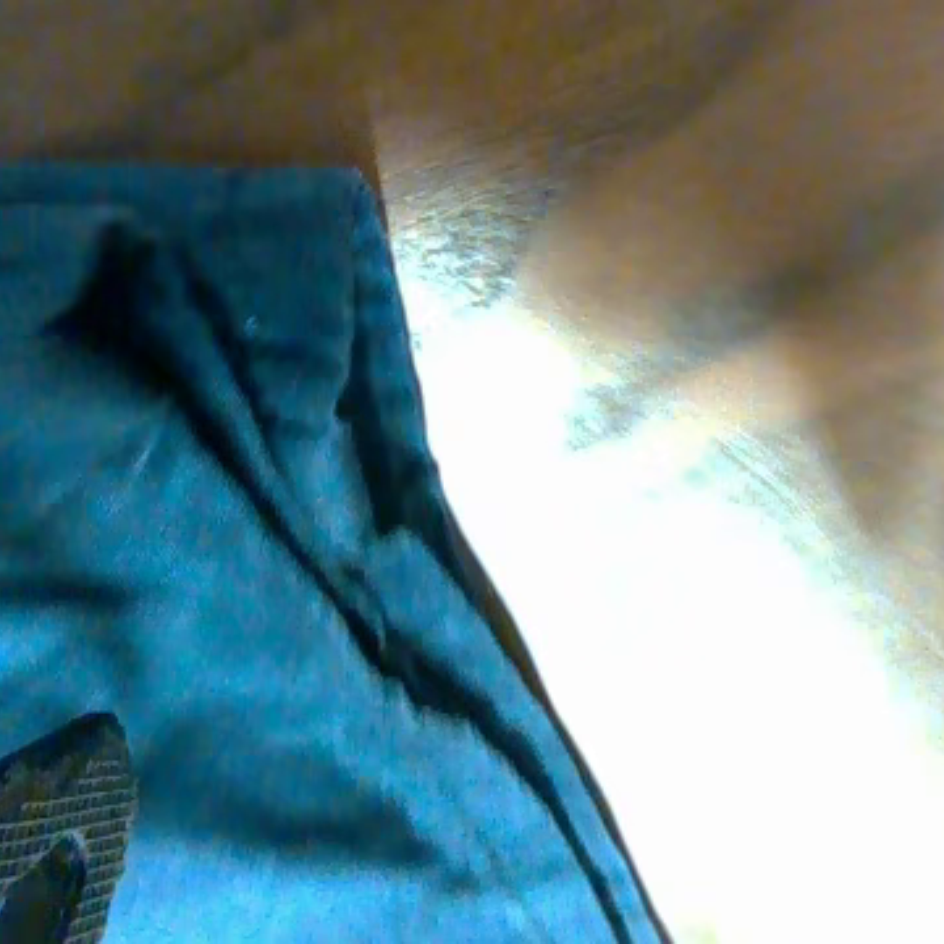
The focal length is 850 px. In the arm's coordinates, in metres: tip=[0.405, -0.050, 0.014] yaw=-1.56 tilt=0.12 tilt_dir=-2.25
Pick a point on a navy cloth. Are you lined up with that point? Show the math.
Navy cloth: at (79, 507)
Spot straight below the gripper: (523, 627)
Offset right in the image: about -0.054 m
Offset up in the image: about 0.023 m
Image right, in the arm's axes = (cos(yaw), sin(yaw)) = (cos(-1.56), sin(-1.56)) = (0.011, -1.000)
Image up, in the arm's axes = (-sin(yaw), cos(yaw)) = (1.000, 0.011)
Move = offset right * image right + offset up * image up = -0.054 * (0.011, -1.000) + 0.023 * (1.000, 0.011) = (0.022, 0.054) m
Target = tip + move = (0.405, -0.050) + (0.022, 0.054) = (0.427, 0.004) m
Length of the move = sqrt(0.022^2 + 0.054^2) = 0.058 m
Lined up (within 0.02 m)? 0.058 >= 0.02, so no
